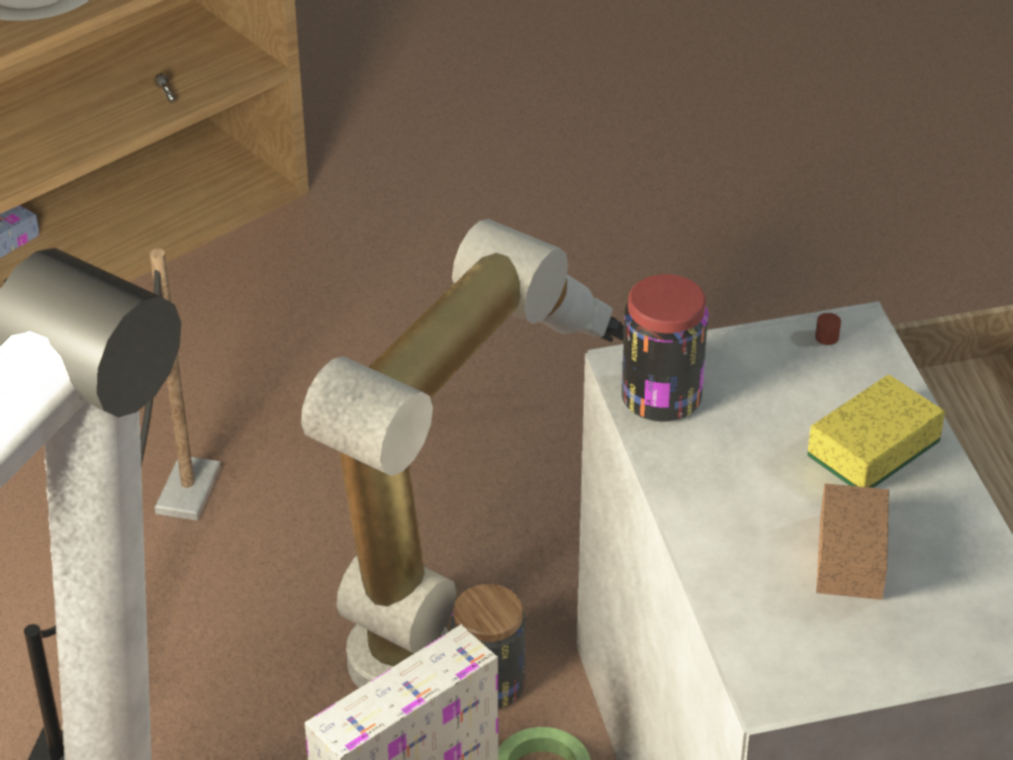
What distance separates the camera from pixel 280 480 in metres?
2.819

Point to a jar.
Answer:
[664, 347]

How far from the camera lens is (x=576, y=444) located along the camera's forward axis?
9.402ft

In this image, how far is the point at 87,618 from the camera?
2.077m

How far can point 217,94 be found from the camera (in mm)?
3051

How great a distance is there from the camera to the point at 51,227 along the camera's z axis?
3164 millimetres

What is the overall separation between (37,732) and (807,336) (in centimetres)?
94.9

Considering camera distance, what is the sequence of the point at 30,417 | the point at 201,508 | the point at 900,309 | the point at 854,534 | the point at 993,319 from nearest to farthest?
the point at 30,417 < the point at 854,534 < the point at 993,319 < the point at 201,508 < the point at 900,309

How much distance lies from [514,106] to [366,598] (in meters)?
1.128

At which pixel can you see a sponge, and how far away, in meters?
(875, 433), 2.172 meters

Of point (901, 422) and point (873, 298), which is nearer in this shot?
point (901, 422)

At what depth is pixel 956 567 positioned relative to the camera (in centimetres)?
209.8

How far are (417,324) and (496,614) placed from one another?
0.330 m

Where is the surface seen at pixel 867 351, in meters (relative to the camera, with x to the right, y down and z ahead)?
(0.365, -0.029, 2.320)

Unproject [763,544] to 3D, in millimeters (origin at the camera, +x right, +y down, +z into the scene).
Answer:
(237, 152, 2120)

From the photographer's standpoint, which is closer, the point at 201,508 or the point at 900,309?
the point at 201,508

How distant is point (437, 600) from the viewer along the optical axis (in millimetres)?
2501

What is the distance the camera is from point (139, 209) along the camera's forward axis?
3194 mm

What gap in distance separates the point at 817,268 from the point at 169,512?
0.955 m
